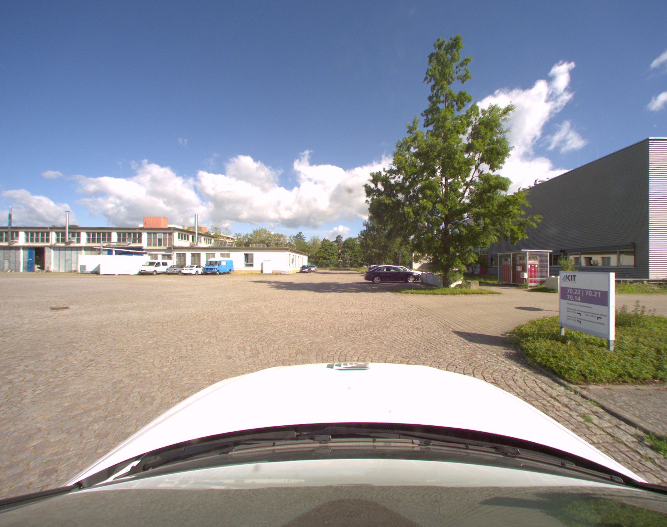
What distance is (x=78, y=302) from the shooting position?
38.6ft

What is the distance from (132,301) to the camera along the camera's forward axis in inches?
451

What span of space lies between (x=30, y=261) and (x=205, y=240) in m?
26.0

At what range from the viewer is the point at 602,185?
17.1 m

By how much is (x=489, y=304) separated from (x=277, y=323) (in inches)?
301

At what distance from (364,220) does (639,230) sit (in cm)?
3123

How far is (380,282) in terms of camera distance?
2215 centimetres

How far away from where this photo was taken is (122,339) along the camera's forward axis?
5.71 m

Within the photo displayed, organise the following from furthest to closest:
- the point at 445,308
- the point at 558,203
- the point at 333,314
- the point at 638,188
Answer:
the point at 558,203
the point at 638,188
the point at 445,308
the point at 333,314

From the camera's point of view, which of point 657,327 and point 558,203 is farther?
point 558,203

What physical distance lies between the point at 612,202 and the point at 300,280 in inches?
1019

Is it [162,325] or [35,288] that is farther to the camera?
[35,288]

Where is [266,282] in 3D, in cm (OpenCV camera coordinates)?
(-651, 180, 2580)

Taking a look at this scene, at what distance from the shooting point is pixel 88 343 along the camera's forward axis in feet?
18.3

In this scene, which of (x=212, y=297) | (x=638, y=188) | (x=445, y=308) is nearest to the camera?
(x=445, y=308)

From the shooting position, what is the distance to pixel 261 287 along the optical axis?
19.1 meters

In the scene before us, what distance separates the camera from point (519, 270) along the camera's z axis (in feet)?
53.0

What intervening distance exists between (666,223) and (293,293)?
21892mm

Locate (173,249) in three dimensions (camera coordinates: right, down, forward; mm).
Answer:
(-25834, -2260, 43512)

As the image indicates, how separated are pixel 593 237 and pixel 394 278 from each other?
14.2m

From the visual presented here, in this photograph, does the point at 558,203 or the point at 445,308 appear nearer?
the point at 445,308

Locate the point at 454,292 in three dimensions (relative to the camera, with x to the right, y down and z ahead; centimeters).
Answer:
(602, 143, 1268)

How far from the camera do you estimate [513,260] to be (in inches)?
663
